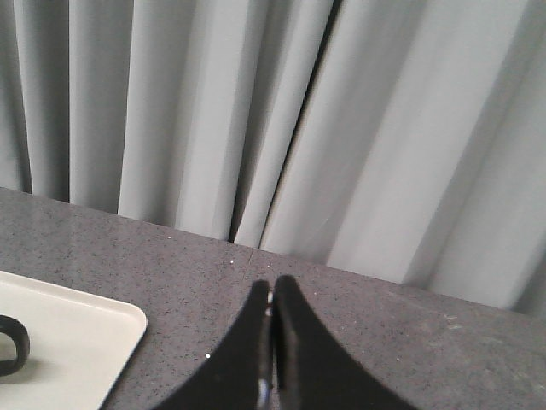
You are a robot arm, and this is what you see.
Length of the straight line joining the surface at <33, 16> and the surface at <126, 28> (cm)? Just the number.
12.4

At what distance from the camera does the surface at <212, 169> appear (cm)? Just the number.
63.5

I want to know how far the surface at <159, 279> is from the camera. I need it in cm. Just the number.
56.8

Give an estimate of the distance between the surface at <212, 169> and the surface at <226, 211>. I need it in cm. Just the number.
7.4

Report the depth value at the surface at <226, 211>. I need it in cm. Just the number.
66.6

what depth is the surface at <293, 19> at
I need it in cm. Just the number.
55.9

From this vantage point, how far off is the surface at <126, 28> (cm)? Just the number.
60.5

